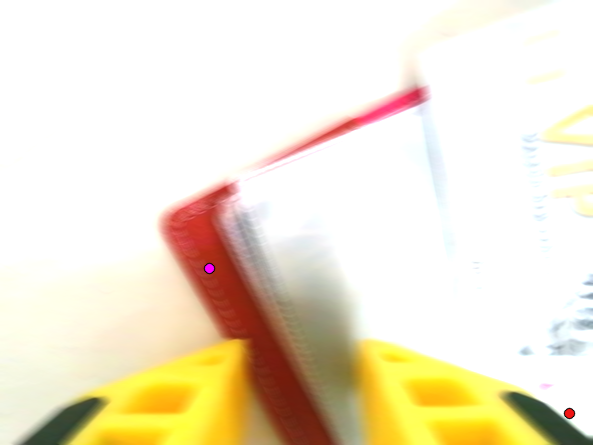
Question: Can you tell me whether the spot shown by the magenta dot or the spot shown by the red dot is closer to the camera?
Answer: the spot shown by the magenta dot

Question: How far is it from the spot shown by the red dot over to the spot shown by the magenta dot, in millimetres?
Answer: 129mm

